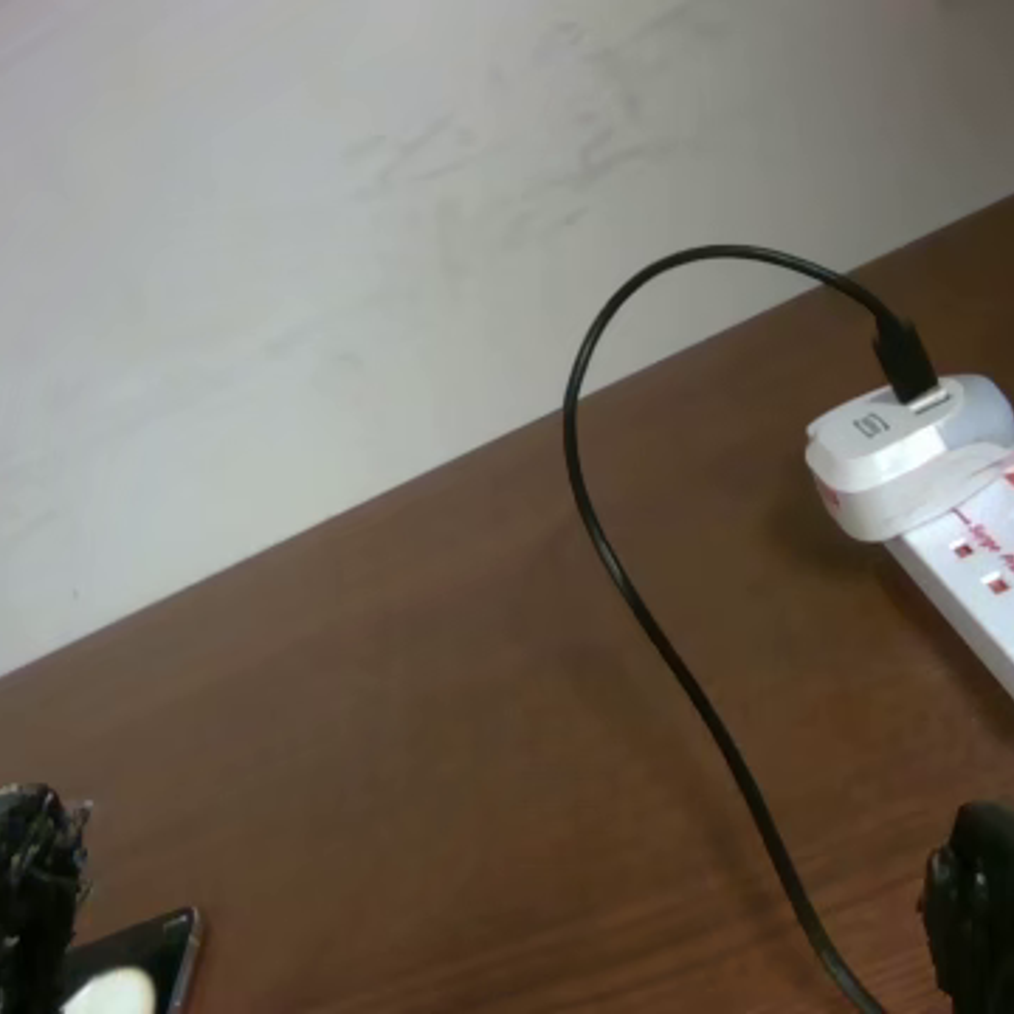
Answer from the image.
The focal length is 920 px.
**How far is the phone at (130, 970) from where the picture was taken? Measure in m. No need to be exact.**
0.35 m.

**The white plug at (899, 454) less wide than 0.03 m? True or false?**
False.

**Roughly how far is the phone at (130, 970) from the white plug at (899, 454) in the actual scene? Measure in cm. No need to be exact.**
35 cm.

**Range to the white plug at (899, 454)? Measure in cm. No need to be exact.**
32 cm.

